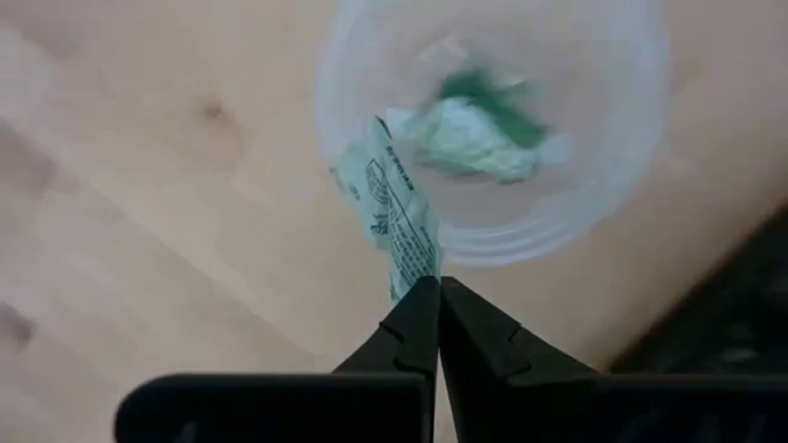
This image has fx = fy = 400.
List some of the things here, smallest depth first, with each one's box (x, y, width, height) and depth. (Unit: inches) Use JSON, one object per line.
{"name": "clear plastic bowl", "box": [316, 0, 353, 266], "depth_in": 6.5}
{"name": "black object", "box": [612, 208, 176, 167], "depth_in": 6.6}

